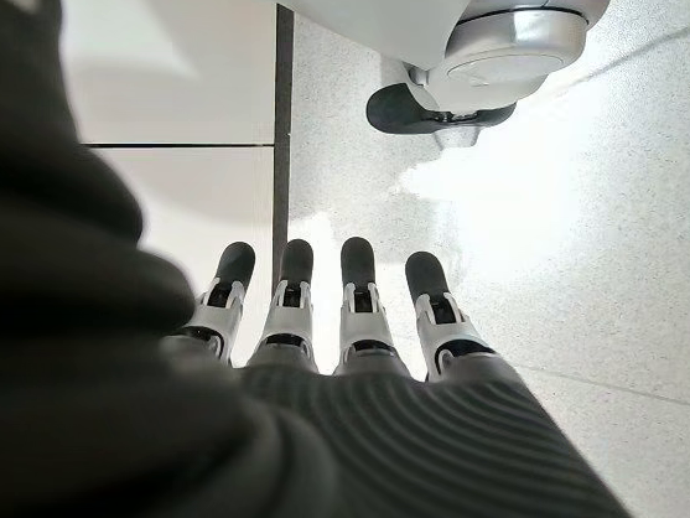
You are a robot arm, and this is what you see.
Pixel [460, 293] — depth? around 589 mm
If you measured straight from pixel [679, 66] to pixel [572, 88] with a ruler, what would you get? around 107 mm
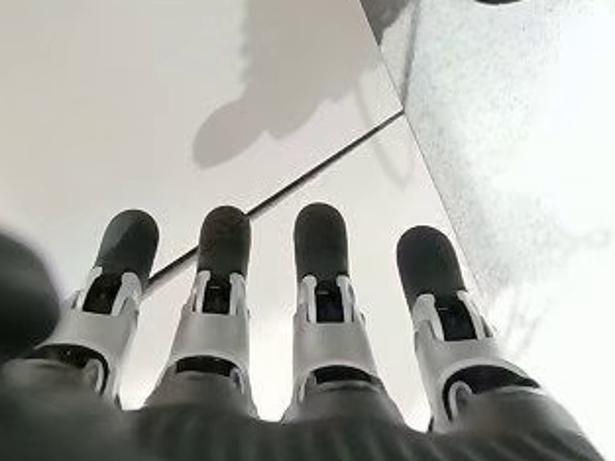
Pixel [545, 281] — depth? around 579 mm
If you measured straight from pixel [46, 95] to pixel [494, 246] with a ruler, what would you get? around 461 mm
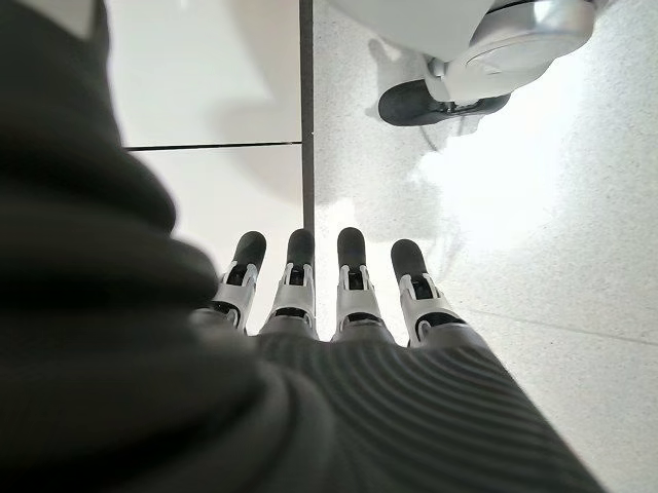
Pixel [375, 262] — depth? around 597 mm
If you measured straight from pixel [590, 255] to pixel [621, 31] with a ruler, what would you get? around 306 mm
